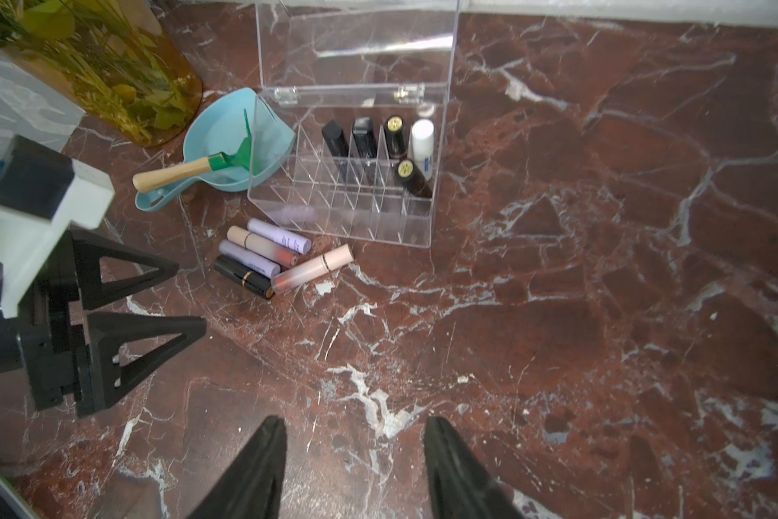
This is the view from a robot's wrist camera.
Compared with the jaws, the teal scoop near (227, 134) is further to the left in the image.
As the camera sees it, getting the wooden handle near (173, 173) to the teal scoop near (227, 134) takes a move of 4.3 centimeters right, 6.6 centimeters up and 5.5 centimeters forward.
